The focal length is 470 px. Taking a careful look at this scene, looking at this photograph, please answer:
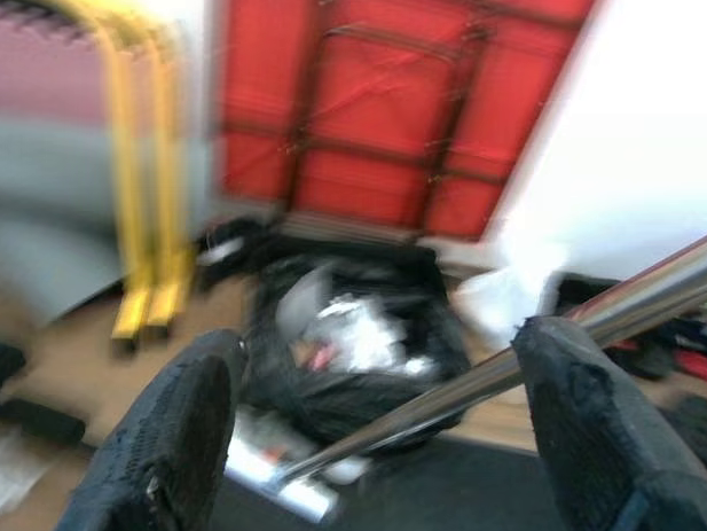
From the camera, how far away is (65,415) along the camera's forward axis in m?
0.79

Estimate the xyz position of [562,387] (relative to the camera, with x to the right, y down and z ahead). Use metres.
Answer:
(0.037, 0.022, 0.082)

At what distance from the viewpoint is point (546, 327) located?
95mm

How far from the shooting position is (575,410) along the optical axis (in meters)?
0.08

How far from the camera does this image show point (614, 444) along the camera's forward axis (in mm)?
67

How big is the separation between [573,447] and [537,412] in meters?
0.01

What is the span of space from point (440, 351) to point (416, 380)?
0.12m

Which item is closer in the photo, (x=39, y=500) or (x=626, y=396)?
(x=626, y=396)

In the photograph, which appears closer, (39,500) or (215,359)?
(215,359)

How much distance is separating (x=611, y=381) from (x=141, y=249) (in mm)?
1167

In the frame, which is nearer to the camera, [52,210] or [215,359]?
[215,359]

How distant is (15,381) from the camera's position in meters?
0.97

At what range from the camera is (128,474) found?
0.06 meters

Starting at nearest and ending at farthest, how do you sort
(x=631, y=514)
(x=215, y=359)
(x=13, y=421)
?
1. (x=631, y=514)
2. (x=215, y=359)
3. (x=13, y=421)

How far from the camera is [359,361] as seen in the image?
998 millimetres

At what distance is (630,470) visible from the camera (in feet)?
0.21

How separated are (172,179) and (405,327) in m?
0.64

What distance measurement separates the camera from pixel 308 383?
897 millimetres

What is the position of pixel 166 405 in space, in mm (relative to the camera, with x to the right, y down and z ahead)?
(-30, 22, 73)

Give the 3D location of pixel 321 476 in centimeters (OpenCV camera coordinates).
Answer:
(-6.6, 44.0, 96.4)

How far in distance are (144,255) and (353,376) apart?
60.9 centimetres

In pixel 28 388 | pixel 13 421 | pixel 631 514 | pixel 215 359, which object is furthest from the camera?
pixel 28 388

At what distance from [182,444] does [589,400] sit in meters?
0.07
